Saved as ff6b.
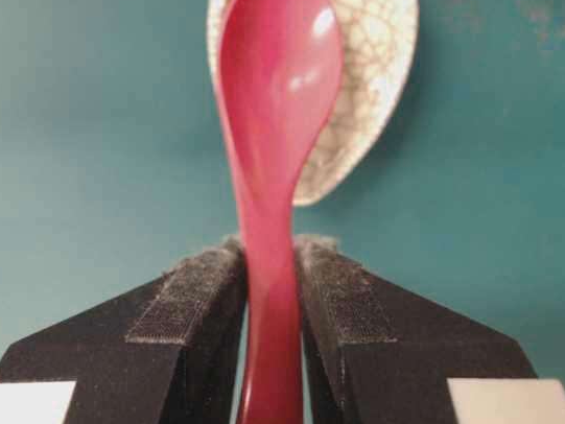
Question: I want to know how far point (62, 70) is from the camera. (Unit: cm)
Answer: 21.8 cm

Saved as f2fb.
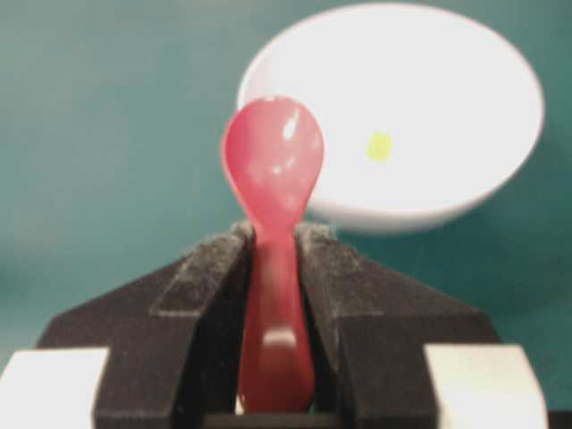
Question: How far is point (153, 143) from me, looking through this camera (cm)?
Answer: 39.2 cm

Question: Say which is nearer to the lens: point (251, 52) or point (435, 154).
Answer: Point (435, 154)

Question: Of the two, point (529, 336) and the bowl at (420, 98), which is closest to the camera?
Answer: Point (529, 336)

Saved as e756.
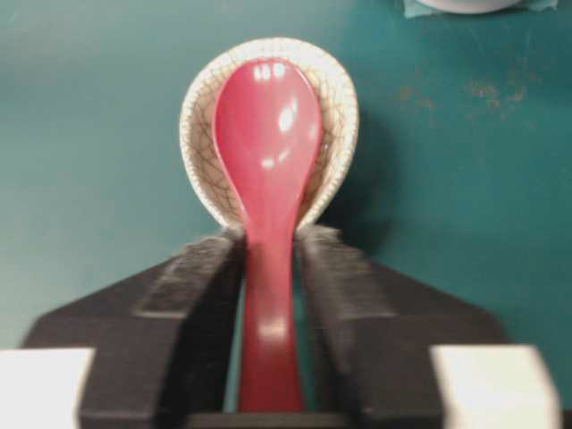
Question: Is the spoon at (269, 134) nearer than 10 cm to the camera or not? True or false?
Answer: False

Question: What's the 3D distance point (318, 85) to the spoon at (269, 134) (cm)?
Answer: 2.6 cm

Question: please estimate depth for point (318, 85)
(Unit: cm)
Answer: 21.3 cm

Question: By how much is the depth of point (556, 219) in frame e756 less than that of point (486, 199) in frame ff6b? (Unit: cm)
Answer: 5.7 cm

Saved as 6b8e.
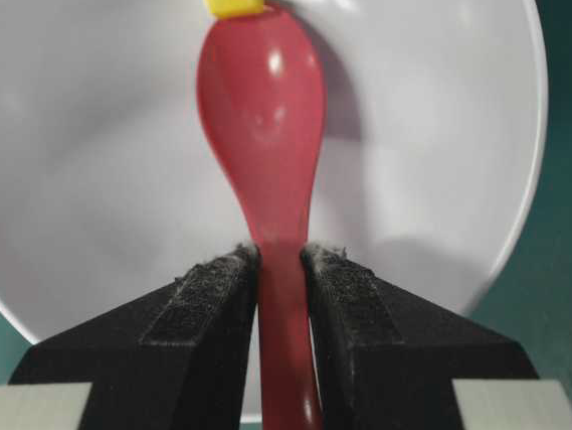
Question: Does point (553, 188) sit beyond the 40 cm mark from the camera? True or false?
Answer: False

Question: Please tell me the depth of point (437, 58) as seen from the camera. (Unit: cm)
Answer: 17.6 cm

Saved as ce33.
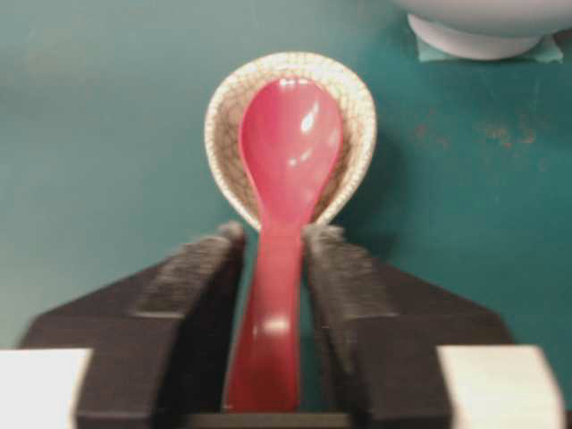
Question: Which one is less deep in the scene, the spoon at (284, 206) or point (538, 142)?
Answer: The spoon at (284, 206)

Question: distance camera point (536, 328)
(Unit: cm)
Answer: 18.6 cm

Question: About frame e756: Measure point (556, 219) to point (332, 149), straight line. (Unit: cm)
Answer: 8.0 cm

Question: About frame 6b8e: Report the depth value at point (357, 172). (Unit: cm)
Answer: 20.6 cm

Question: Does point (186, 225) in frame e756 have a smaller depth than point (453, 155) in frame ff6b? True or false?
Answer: True

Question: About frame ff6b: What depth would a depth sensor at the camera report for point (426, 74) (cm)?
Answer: 24.3 cm

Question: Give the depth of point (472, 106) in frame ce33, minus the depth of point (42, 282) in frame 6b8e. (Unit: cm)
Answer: 6.5 cm

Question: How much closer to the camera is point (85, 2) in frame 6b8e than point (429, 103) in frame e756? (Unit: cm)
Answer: 4.5 cm

